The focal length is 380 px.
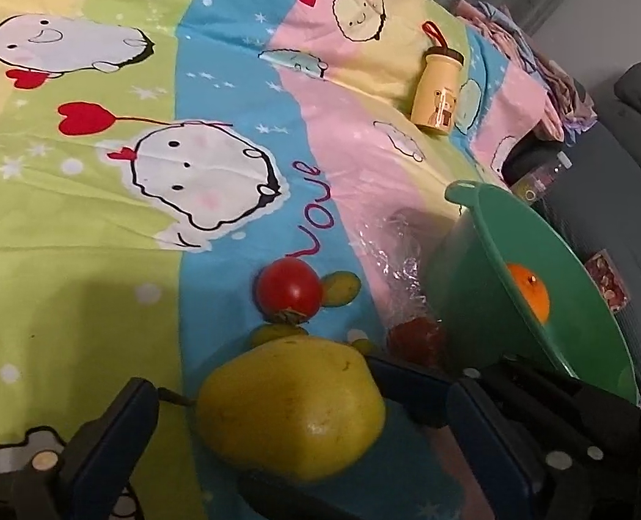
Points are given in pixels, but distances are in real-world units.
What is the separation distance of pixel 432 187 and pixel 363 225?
0.527 feet

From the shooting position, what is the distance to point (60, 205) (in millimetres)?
147

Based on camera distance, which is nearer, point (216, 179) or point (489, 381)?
point (489, 381)

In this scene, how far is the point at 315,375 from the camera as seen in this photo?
11.1cm

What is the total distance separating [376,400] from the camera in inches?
4.62

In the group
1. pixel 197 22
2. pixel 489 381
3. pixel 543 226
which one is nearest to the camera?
pixel 489 381

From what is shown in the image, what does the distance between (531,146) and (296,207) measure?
30.63 inches

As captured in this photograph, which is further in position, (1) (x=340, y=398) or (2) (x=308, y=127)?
(2) (x=308, y=127)

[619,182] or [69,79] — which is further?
[619,182]

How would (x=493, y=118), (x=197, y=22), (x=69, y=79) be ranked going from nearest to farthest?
(x=69, y=79)
(x=197, y=22)
(x=493, y=118)

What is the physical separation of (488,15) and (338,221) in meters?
0.763

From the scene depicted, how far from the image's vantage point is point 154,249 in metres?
0.164

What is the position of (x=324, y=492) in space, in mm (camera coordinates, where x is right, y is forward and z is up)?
(2, 131, -94)

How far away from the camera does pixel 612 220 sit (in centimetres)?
65.8

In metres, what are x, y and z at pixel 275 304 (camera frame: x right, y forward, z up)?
(-0.020, 0.166, -0.020)

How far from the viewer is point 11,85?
0.559ft

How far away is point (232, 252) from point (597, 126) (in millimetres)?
1050

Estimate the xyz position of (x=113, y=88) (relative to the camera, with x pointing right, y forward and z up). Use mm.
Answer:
(-151, 225, 129)

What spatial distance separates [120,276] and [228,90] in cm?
22.8

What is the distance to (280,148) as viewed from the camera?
281mm

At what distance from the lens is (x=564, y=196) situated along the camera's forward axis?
2.342ft

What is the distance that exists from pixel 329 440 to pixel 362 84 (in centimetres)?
53.3

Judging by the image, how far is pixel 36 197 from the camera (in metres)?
0.141
